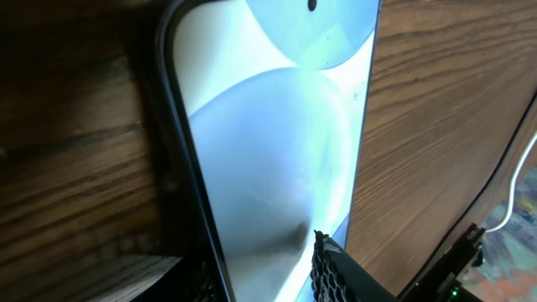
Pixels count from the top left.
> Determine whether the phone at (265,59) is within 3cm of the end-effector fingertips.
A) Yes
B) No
B
